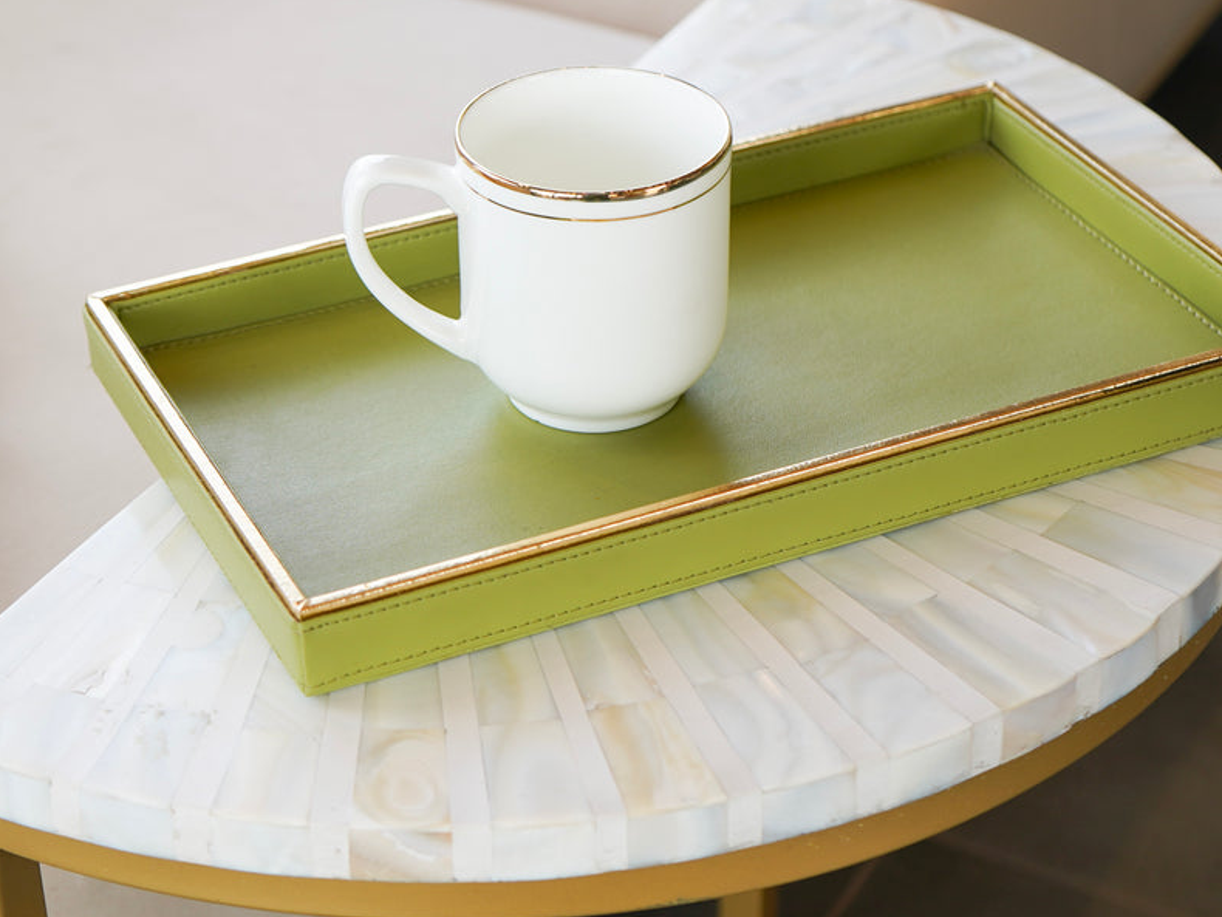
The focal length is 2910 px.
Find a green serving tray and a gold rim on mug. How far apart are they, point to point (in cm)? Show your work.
Green serving tray: pixel (771, 453), depth ~ 85.5 cm
Gold rim on mug: pixel (594, 195), depth ~ 80.1 cm
Difference across the image ~ 9.0 cm
Depth difference = 85.5 - 80.1 = 5.4 cm
Distance = sqrt(difference across the image**2 + depth difference**2) = sqrt(9.0**2 + 5.4**2) = 10.5 cm
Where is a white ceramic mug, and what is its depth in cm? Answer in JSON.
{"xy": [577, 242], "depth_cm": 81.0}
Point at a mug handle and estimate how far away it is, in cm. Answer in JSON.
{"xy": [365, 259], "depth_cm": 85.3}
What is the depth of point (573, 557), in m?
0.798
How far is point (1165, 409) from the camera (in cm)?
85.4
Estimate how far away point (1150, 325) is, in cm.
90.5
